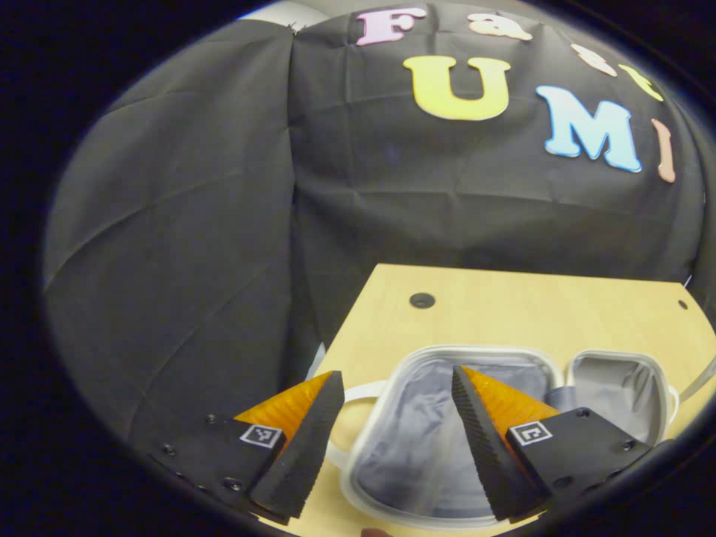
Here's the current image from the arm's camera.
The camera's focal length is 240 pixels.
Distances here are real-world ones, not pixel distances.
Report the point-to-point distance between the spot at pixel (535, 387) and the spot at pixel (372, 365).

0.30 m

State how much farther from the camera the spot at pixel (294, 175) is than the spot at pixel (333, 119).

0.19 m

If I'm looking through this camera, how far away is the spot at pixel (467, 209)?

0.77 m

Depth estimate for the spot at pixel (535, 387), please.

0.24 m

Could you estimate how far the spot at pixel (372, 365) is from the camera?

0.43 m

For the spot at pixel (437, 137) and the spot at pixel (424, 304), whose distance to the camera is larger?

the spot at pixel (437, 137)

